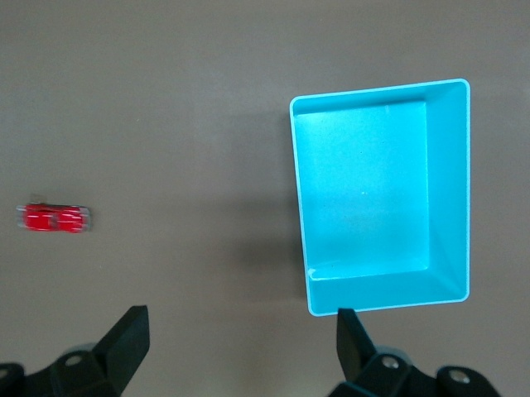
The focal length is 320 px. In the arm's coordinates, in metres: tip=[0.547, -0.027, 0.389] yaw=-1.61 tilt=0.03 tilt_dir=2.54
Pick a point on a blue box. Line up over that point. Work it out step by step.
Blue box: pixel (382, 153)
Spot straight below the gripper: (262, 202)
Gap right in the picture: about 0.201 m
Gap up in the picture: about 0.081 m
Picture right, in the arm's axes = (cos(yaw), sin(yaw)) = (cos(-1.61), sin(-1.61)) = (-0.039, -0.999)
Picture up, in the arm's axes = (-sin(yaw), cos(yaw)) = (0.999, -0.039)
Move = gap right * picture right + gap up * picture up = 0.201 * (-0.039, -0.999) + 0.081 * (0.999, -0.039) = (0.073, -0.204) m
Goal = tip + move = (0.547, -0.027) + (0.073, -0.204) = (0.620, -0.231) m
Length of the move = sqrt(0.073^2 + (-0.204)^2) = 0.217 m
Lined up before the move (within 0.02 m)? 0.217 >= 0.02, so no
